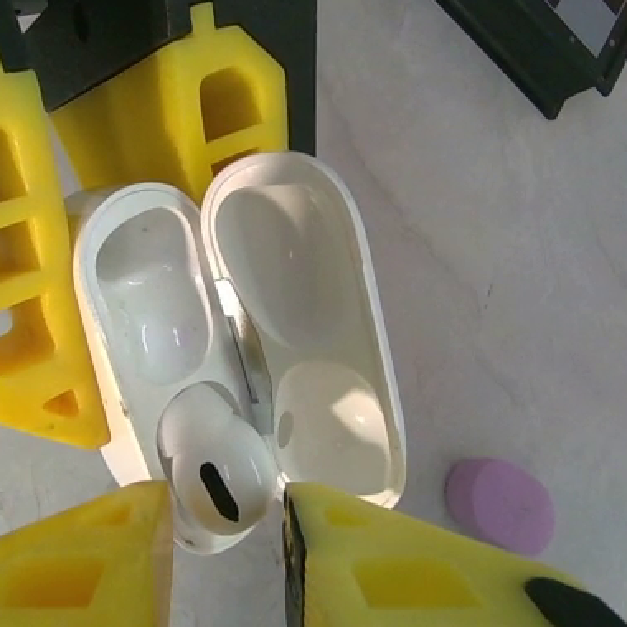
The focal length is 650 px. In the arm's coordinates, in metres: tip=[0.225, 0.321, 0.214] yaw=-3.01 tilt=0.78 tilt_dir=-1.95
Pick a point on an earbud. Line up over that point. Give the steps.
Earbud: pixel (213, 469)
Where the gripper would land: (227, 516)
Error right in the image ≈ -0.002 m
Error up in the image ≈ 0.006 m
Image right, in the arm's axes = (cos(yaw), sin(yaw)) = (cos(-3.01), sin(-3.01)) = (-0.991, -0.131)
Image up, in the arm's axes = (-sin(yaw), cos(yaw)) = (0.131, -0.991)
Move = error right × image right + error up × image up = -0.002 × (-0.991, -0.131) + 0.006 × (0.131, -0.991) = (0.003, -0.006) m
New position = tip + move = (0.225, 0.321) + (0.003, -0.006) = (0.228, 0.315) m
Length of the move = √(0.003² + (-0.006)²) = 0.007 m
Lined up before the move (within 0.02 m)? 0.007 < 0.02, so yes
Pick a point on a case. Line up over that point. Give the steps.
Case: pixel (152, 287)
Where the gripper would land: (227, 516)
Error right in the image ≈ -0.011 m
Error up in the image ≈ 0.033 m
Image right, in the arm's axes = (cos(yaw), sin(yaw)) = (cos(-3.01), sin(-3.01)) = (-0.991, -0.131)
Image up, in the arm's axes = (-sin(yaw), cos(yaw)) = (0.131, -0.991)
Move = error right × image right + error up × image up = -0.011 × (-0.991, -0.131) + 0.033 × (0.131, -0.991) = (0.015, -0.031) m
New position = tip + move = (0.225, 0.321) + (0.015, -0.031) = (0.240, 0.290) m
Length of the move = √(0.015² + (-0.031)²) = 0.034 m
Lined up before the move (within 0.02 m)? 0.034 ≥ 0.02, so no
